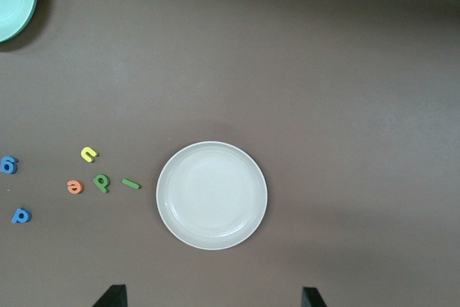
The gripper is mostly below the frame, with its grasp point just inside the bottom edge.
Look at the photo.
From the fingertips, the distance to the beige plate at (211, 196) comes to 15.4 in.
